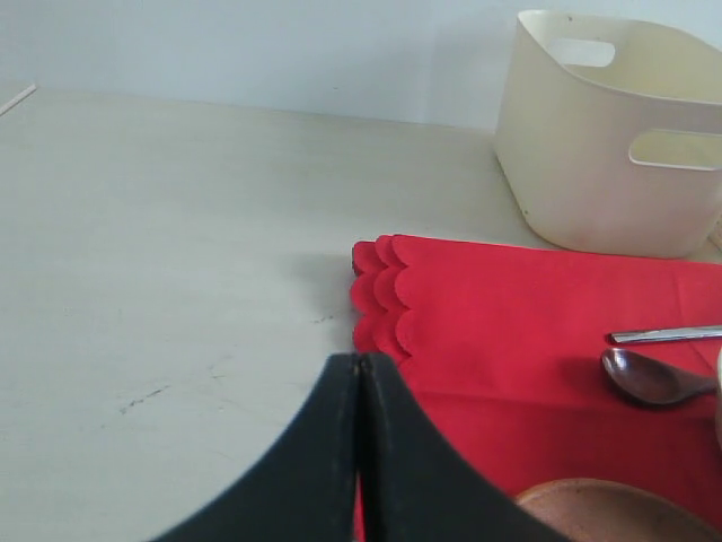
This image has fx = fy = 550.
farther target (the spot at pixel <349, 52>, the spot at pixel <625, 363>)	The spot at pixel <349, 52>
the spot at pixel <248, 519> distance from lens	6.1 centimetres
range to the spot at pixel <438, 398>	32.8 centimetres
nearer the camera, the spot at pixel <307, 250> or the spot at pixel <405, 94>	The spot at pixel <307, 250>
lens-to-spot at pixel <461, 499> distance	6.7 centimetres
